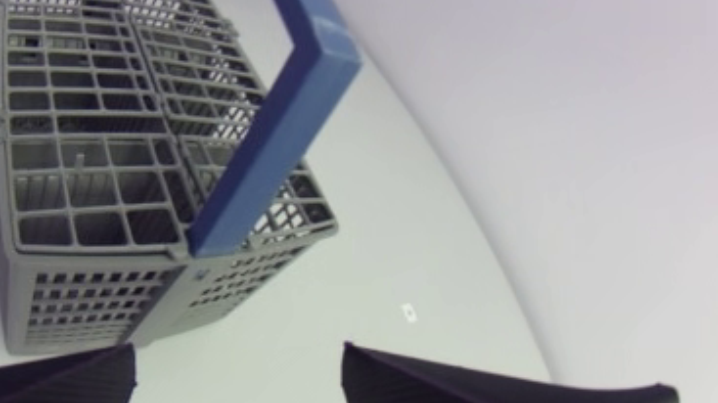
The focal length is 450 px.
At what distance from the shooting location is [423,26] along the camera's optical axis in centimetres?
71.9

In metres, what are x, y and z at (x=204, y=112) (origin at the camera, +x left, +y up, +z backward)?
(0.073, 0.044, -0.204)

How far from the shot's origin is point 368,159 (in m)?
0.54

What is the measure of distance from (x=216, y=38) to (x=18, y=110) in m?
0.14

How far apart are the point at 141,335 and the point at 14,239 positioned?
11.3cm

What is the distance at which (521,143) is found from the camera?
0.62 m

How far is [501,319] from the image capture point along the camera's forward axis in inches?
21.32

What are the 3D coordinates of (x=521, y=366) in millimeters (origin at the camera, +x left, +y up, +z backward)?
(-216, -199, -513)

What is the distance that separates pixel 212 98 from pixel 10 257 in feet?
0.43

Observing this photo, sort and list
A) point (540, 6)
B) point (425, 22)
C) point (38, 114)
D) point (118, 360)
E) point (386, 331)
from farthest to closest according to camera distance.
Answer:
1. point (425, 22)
2. point (540, 6)
3. point (386, 331)
4. point (38, 114)
5. point (118, 360)

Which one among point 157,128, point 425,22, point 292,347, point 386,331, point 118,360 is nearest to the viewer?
point 118,360

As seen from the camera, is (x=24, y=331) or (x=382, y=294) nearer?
(x=24, y=331)

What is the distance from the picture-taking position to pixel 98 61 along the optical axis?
0.579 ft

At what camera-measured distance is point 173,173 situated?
16.6 centimetres

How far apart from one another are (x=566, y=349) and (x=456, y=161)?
32.7 centimetres

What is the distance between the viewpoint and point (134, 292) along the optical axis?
0.16 metres

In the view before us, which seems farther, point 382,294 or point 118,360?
point 382,294

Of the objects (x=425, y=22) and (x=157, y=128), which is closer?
(x=157, y=128)

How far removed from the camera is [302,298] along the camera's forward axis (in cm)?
33.5

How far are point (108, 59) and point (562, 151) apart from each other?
1.868ft

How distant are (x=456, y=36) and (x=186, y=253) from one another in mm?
645

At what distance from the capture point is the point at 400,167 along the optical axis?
0.58 m

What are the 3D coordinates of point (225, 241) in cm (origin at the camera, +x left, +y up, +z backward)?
(4.6, -1.4, -15.0)
